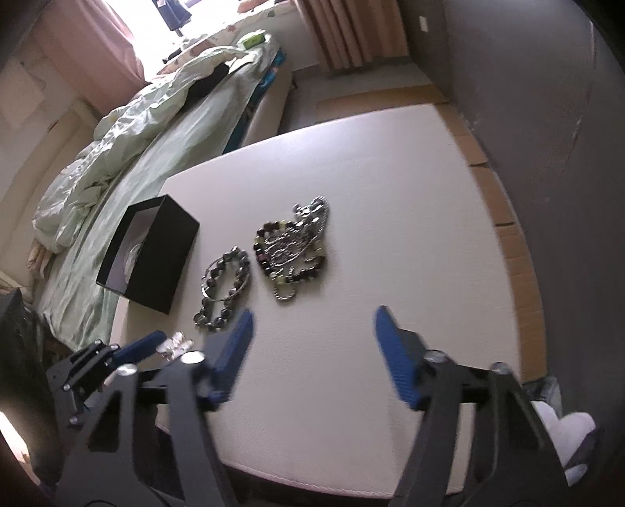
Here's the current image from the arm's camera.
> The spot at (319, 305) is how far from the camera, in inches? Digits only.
7
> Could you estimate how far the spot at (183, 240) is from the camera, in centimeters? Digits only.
25
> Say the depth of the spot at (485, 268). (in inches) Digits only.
5
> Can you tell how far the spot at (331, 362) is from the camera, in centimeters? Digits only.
15
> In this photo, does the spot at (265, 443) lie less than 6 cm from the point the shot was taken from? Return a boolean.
False
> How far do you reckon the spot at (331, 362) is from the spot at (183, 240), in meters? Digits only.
0.21
